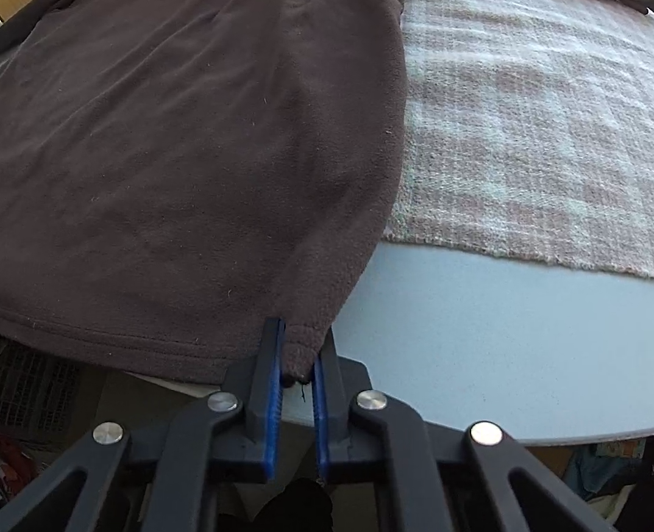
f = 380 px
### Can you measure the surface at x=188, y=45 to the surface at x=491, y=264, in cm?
23.1

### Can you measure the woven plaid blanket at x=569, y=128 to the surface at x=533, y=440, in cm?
17.2

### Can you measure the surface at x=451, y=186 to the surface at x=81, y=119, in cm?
22.2

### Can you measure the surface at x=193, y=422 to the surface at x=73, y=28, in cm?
40.2

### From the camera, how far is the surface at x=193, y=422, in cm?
7.1

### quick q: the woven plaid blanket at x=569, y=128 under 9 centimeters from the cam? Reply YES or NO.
NO

